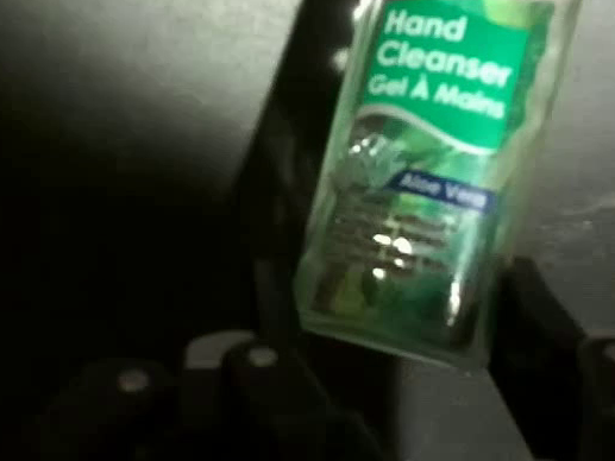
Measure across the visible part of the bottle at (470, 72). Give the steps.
Actual span ~ 3.7 cm
Edge pixels: (353, 40), (555, 96)
Span in pixels = sqrt((555 - 353)**2 + (96 - 40)**2) = 210 px
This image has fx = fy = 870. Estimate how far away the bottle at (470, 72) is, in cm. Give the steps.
Distance from the camera = focal length * actual span / span in pixels = 870 * 3.7 / 210 = 15.3 cm
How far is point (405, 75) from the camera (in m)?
0.150
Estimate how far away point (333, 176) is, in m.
0.157
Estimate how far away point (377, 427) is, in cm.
23.2
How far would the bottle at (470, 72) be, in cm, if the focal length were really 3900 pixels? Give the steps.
Distance from the camera = focal length * actual span / span in pixels = 3900 * 3.7 / 210 = 68.7 cm
